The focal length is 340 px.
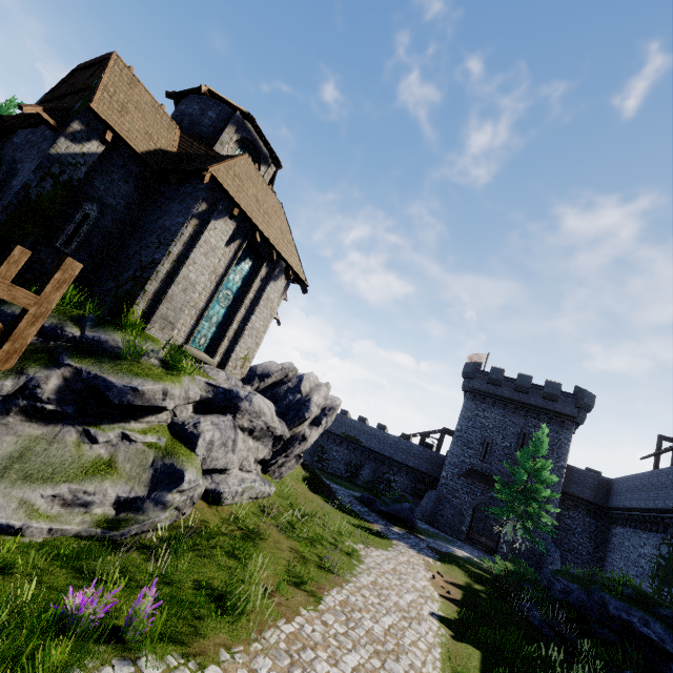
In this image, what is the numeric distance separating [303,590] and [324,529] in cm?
580

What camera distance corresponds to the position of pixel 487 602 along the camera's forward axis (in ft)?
49.6

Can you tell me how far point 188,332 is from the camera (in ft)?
40.3

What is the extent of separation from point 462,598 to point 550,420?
23.8m

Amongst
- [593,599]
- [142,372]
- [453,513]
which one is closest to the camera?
[142,372]

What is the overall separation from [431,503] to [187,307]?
31019 mm

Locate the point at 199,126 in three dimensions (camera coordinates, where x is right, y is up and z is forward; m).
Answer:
(-6.37, 9.74, 15.62)

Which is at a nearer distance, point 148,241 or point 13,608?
point 13,608

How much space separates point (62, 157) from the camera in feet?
34.1

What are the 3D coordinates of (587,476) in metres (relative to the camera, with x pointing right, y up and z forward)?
(23.54, -13.17, 31.58)

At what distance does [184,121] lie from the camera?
15680 millimetres

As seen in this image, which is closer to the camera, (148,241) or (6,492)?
(6,492)

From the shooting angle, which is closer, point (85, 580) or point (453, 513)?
point (85, 580)

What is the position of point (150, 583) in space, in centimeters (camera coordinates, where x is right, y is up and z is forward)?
(-333, -443, 604)

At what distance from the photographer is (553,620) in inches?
554

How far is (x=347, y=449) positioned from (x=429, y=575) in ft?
89.7

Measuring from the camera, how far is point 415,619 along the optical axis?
9.95 metres

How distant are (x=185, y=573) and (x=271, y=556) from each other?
9.68 ft

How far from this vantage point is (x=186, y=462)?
28.1 feet

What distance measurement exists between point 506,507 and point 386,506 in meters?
8.35

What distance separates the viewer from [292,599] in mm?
8023

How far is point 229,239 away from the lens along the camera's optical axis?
12906 millimetres

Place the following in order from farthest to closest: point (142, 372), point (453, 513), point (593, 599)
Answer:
point (453, 513)
point (593, 599)
point (142, 372)
